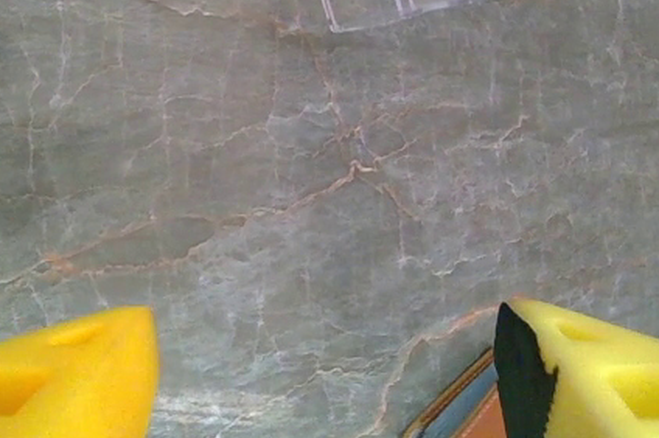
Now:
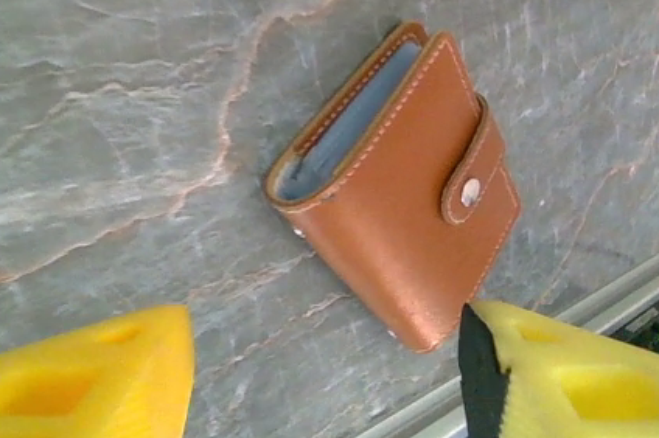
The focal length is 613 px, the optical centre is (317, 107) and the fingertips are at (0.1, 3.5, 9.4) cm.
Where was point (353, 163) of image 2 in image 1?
out of view
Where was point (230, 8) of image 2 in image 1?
[399, 332]
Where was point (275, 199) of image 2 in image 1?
out of view
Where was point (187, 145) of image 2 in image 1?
[364, 408]
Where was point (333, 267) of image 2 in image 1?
out of view
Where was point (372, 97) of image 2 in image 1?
[471, 394]
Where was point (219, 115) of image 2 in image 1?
[383, 392]
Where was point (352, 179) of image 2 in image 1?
out of view
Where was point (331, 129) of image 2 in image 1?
[444, 411]
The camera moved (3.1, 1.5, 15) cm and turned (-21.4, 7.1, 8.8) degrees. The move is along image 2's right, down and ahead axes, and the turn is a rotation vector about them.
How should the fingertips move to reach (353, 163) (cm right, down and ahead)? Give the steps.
In image 1: out of view, so can't triangulate
Estimated depth ≈ 16.6 cm
Right of the camera = (x - centre x) * depth / focal length = (353 - 317) * 16.6 / 613 = 1.0 cm
Down from the camera = (y - centre y) * depth / focal length = (163 - 107) * 16.6 / 613 = 1.5 cm
From the fingertips = (right, down, depth) - fingertips = (1.0, 1.5, 16.6) - (0.1, 3.5, 9.4) = (0.9, -2.0, 7.2) cm
Between the fingers? no
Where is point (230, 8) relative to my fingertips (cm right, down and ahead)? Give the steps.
In image 1: (399, 332)
Lens distortion: small
With the camera's turn undone = (399, 332) rotated by (21.4, -7.1, -8.8) degrees = (334, 85)
Parallax in x = 334 - 230 = 104 px
Pixels from centre = 334 - 317 = 17 px
Depth = (focal length * move right - pixels from centre * move ahead) / parallax = (613 * 3.1 - 17 * 15) / 104 = (1900.3 - 255) / 104 = 1645.3 / 104 = 15.8 cm
Right of the camera = (x - centre x) * depth / focal length = (230 - 317) * 15.8 / 613 = -2.2 cm
Down from the camera = (y - centre y) * depth / focal length = (8 - 107) * 15.8 / 613 = -2.6 cm
From the fingertips = (right, down, depth) - fingertips = (-2.2, -2.6, 15.8) - (0.1, 3.5, 9.4) = (-2.3, -6.1, 6.4) cm
Between the fingers? no
